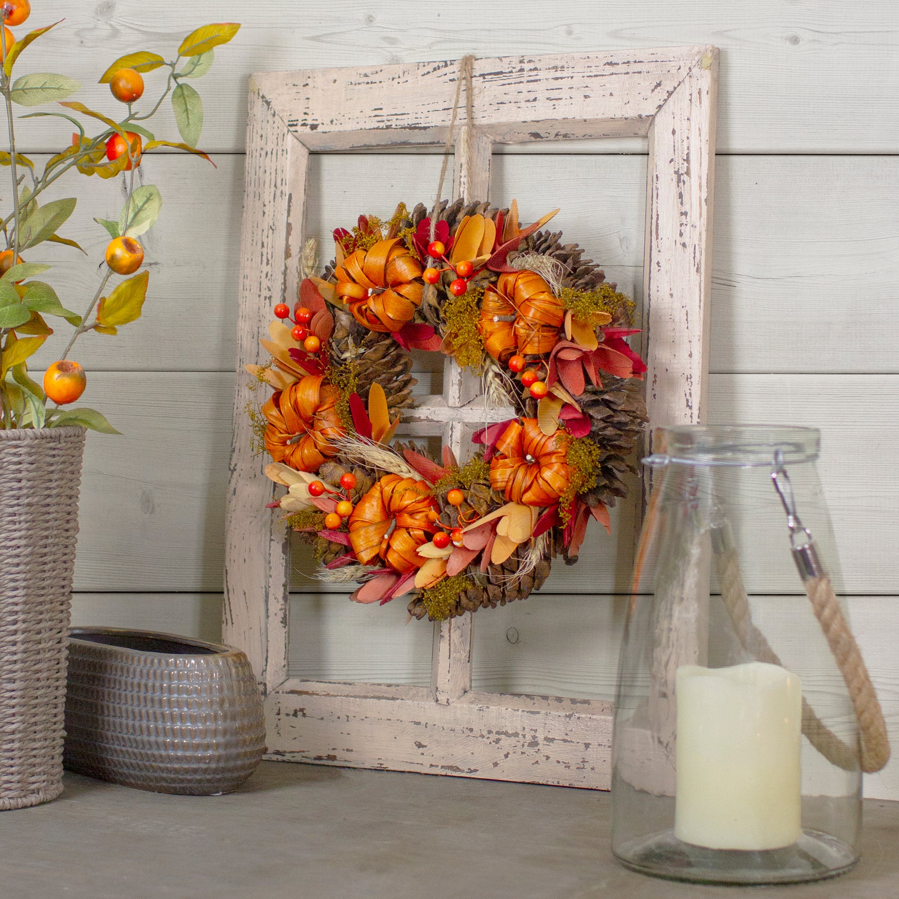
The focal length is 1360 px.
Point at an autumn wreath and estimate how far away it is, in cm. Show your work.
Location: (520, 369)
Opposite edges: (409, 610), (513, 204)
Apparent size = √((513 − 409)² + (610 − 204)²) = 419 px
Physical size ≈ 33.6 cm
Depth = focal length × physical size ÷ apparent size = 1360 × 33.6 ÷ 419 = 109.1 cm
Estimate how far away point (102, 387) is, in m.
1.262
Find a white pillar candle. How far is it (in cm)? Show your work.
Location: (739, 757)
Opposite edges: (737, 665), (741, 848)
Apparent size = √((741 − 737)² + (848 − 665)²) = 183 px
Physical size ≈ 11.8 cm
Depth = focal length × physical size ÷ apparent size = 1360 × 11.8 ÷ 183 = 87.7 cm
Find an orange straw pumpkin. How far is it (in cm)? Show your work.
Location: (303, 423)
Opposite edges: (293, 467), (314, 375)
Apparent size = √((314 − 293)² + (467 − 375)²) = 94 px
Physical size ≈ 7.9 cm
Depth = focal length × physical size ÷ apparent size = 1360 × 7.9 ÷ 94 = 114.3 cm
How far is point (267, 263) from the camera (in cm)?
120.0
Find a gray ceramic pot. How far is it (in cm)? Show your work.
Location: (160, 712)
Opposite edges: (68, 683), (264, 744)
Apparent size = √((264 − 68)² + (744 − 683)²) = 205 px
Physical size ≈ 15.8 cm
Depth = focal length × physical size ÷ apparent size = 1360 × 15.8 ÷ 205 = 104.8 cm
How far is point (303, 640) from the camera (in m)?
1.229
